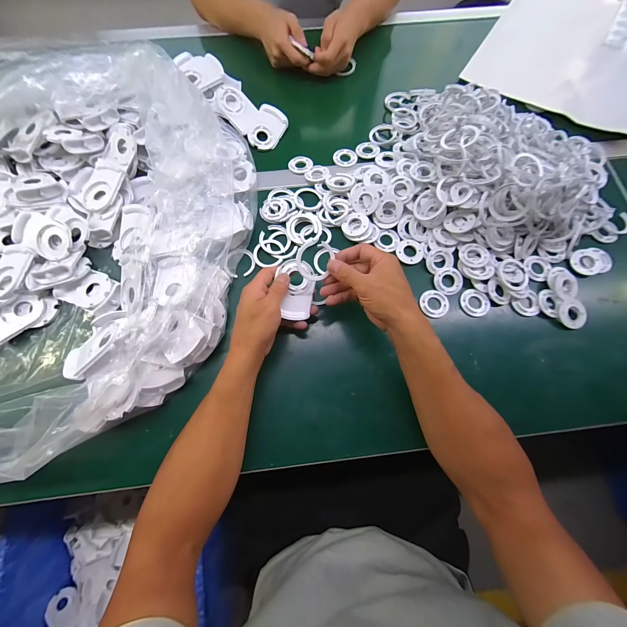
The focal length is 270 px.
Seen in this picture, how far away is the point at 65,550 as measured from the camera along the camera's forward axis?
0.65 meters

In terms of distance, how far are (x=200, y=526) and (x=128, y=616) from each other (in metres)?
0.08

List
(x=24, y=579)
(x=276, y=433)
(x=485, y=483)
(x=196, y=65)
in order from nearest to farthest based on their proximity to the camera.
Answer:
1. (x=485, y=483)
2. (x=276, y=433)
3. (x=196, y=65)
4. (x=24, y=579)

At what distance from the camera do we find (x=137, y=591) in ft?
0.78

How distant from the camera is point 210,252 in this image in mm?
370

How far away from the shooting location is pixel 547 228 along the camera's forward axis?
430 mm

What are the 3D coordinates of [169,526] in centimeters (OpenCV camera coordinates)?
(-14.7, 21.7, 27.2)

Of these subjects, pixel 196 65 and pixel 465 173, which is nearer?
pixel 465 173

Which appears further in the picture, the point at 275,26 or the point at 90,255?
the point at 275,26

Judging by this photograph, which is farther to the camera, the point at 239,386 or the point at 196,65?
the point at 196,65

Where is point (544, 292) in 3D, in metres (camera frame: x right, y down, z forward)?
(0.358, -0.032, 0.414)

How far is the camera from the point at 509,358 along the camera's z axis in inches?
15.54

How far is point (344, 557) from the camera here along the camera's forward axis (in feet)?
1.13

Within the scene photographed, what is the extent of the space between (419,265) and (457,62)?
558 mm

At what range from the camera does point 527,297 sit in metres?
0.42

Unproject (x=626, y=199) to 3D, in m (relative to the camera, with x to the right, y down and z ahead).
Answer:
(0.547, -0.199, 0.467)

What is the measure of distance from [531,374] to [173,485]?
0.49 meters

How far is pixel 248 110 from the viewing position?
0.50m

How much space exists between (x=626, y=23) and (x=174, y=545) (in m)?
1.28

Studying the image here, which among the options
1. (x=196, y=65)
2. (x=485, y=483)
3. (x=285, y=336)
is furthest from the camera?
(x=196, y=65)

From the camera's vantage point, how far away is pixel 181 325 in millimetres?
348

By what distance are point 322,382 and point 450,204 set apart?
33.2 centimetres

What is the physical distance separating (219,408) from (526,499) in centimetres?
33.6
